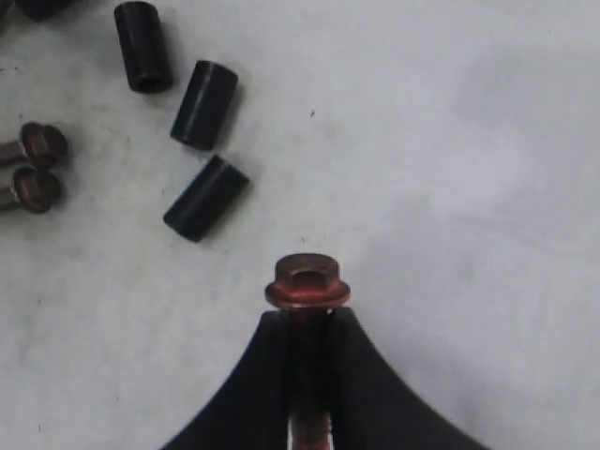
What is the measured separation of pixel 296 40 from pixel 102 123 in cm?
8.7

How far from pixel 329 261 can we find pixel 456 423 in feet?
0.360

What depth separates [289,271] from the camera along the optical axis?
0.103 meters

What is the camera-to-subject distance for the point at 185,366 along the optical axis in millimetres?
183

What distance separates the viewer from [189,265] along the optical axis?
18.6 centimetres

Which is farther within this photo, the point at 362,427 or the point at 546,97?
the point at 546,97

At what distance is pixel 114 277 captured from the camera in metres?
0.187

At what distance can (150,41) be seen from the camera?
0.180 metres

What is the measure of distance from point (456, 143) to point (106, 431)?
178mm

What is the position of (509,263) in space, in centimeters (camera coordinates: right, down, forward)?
(7.9, 2.3, 17.9)

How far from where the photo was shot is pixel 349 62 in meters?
0.188

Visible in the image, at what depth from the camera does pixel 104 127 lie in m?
0.191

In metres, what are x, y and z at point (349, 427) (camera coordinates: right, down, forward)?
(0.007, 0.034, 0.071)

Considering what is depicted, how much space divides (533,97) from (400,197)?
6.5 centimetres

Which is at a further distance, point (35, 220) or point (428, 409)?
point (35, 220)

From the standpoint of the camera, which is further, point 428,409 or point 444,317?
point 444,317

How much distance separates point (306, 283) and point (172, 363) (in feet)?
0.347

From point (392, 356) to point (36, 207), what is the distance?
15.0 centimetres

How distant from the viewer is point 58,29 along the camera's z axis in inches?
7.67

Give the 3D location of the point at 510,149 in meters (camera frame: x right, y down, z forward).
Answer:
(0.081, -0.022, 0.182)

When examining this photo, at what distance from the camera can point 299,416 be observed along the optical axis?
10.5 cm
